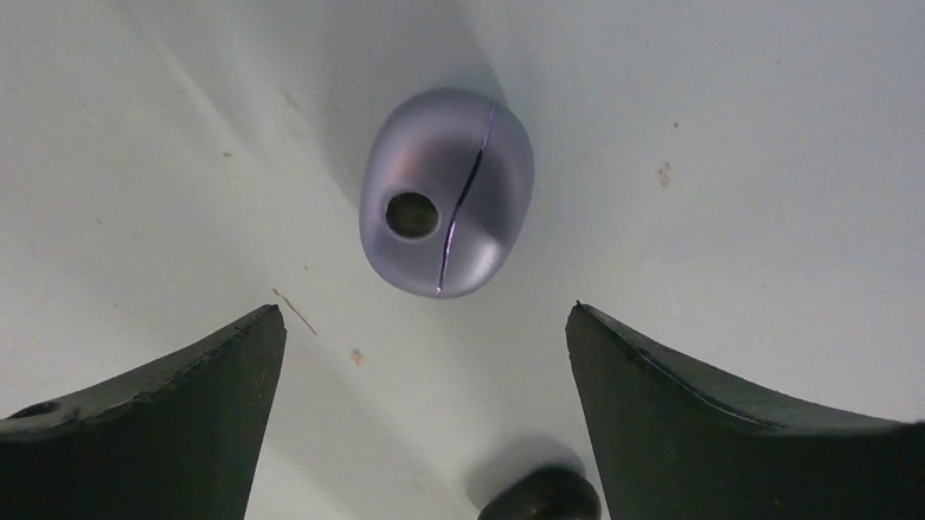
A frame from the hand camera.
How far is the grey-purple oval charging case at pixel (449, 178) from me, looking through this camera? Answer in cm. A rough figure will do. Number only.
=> 13
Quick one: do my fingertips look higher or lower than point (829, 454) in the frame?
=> higher
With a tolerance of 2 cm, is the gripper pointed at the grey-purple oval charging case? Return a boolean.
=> false
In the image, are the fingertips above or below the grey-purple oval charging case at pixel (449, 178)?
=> below
